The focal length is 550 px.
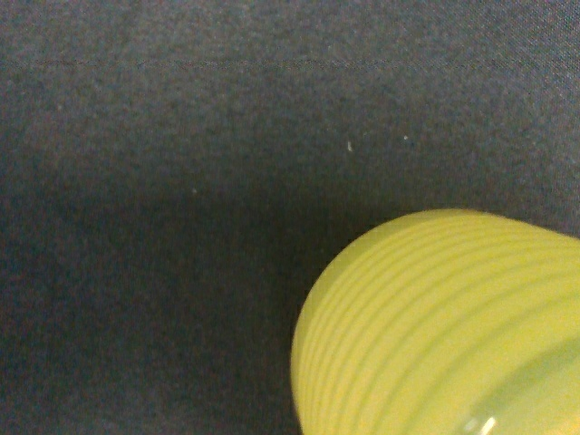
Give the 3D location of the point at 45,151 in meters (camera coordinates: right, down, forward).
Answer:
(-0.059, -0.016, 0.134)

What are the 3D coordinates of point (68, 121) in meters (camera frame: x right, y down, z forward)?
(-0.054, -0.023, 0.134)

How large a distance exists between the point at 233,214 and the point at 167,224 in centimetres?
1.6

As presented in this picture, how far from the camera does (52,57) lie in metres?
0.134

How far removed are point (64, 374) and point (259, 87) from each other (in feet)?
0.276

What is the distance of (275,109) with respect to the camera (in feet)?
0.439

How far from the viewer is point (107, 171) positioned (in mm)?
134

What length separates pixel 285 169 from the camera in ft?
0.439

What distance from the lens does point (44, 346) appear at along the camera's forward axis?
0.135m

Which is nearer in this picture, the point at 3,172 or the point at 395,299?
the point at 395,299

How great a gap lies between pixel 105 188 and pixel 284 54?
5.4cm

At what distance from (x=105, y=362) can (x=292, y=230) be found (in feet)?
0.182

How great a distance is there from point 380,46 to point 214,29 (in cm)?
4.0

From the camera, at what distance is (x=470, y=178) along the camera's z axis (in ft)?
0.436

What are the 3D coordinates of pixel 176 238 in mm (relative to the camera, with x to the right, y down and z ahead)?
(-28, 5, 134)

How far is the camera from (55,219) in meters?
0.134

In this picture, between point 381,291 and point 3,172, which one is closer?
point 381,291

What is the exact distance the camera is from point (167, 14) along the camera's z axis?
13.4 cm

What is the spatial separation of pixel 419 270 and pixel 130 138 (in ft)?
0.261

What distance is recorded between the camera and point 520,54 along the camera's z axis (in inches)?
5.23
